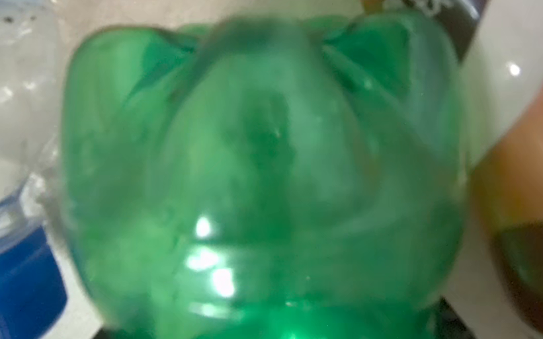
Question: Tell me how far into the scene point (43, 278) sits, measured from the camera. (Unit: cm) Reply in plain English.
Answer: Point (43, 278) appears at a camera distance of 9.8 centimetres.

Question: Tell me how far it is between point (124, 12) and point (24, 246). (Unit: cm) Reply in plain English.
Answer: The actual distance between point (124, 12) and point (24, 246) is close to 5.3 centimetres.

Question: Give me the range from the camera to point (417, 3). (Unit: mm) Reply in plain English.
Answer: Relative to the camera, point (417, 3) sits at a depth of 75 millimetres.

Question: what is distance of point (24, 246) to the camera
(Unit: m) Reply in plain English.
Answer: Point (24, 246) has a depth from the camera of 0.095 metres.

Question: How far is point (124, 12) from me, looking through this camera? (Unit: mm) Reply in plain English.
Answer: The estimated depth of point (124, 12) from the camera is 107 millimetres.

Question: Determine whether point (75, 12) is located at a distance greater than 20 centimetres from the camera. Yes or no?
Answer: No

